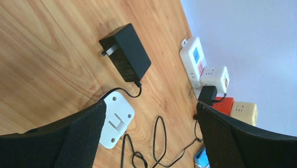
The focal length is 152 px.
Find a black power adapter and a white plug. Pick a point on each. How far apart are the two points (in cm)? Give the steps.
Black power adapter: at (126, 52), depth ≈ 20.1 cm
White plug: at (117, 119), depth ≈ 20.5 cm
Difference across the image ≈ 9.0 cm
Depth difference = 20.5 - 20.1 = 0.4 cm
Straight-line distance = sqrt(difference across the image^2 + depth difference^2) = sqrt(9.0^2 + 0.4^2) = 9.0 cm
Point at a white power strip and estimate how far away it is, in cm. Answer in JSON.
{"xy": [194, 63], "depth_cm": 38.2}
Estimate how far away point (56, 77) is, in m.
0.163
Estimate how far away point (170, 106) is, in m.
0.343
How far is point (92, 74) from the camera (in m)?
0.196
